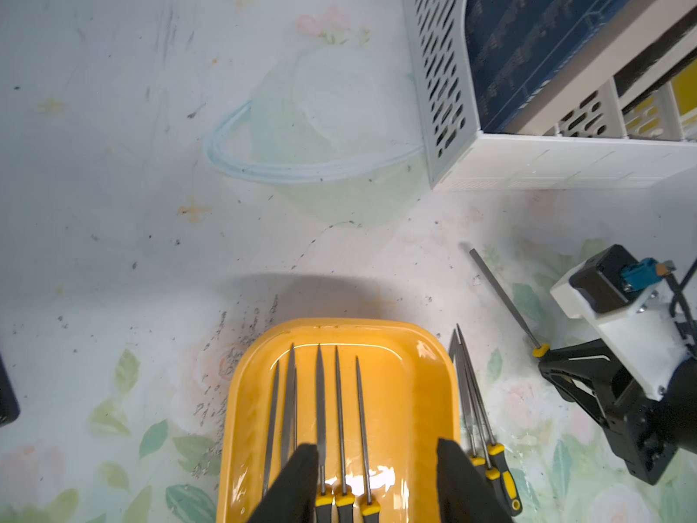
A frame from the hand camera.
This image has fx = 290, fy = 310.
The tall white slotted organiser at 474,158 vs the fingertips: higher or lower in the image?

higher

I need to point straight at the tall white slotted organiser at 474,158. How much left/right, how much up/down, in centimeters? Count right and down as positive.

9.2, -5.9

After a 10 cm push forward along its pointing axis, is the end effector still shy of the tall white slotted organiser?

yes

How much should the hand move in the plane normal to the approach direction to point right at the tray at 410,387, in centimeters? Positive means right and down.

3.3, 12.7

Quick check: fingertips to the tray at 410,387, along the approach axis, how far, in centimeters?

14.7

